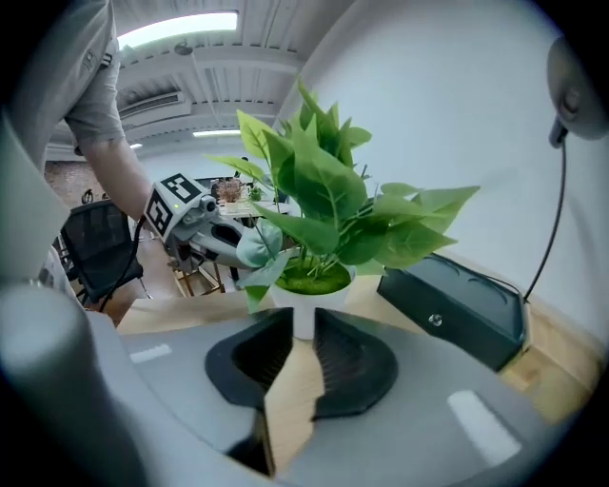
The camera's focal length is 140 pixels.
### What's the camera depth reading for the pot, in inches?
5.8

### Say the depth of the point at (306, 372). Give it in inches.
4.8

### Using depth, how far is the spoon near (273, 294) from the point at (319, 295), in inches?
spoon not visible

